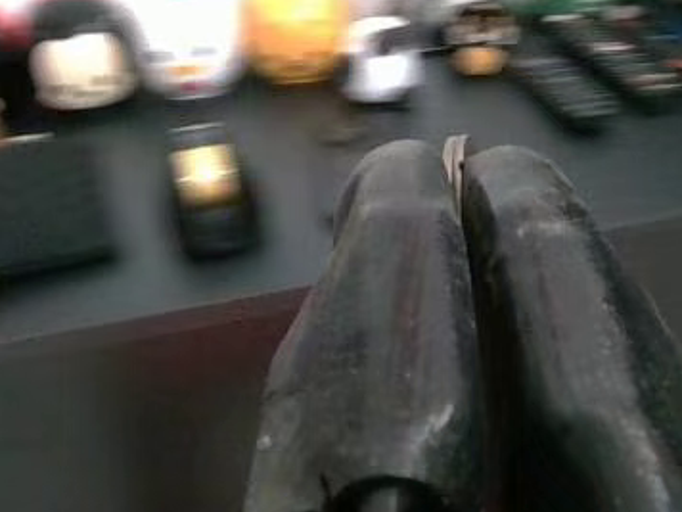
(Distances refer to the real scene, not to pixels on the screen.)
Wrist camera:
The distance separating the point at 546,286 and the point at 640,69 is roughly 69 centimeters.
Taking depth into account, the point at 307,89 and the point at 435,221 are 70 centimeters apart.
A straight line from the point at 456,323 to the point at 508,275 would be 1 centimeter long.
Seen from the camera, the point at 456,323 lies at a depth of 6 centimeters.
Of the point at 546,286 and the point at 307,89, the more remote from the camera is the point at 307,89.
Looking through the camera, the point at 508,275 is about 7 centimeters away.
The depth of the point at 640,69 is 68 centimeters.
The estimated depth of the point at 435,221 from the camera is 7 centimeters.
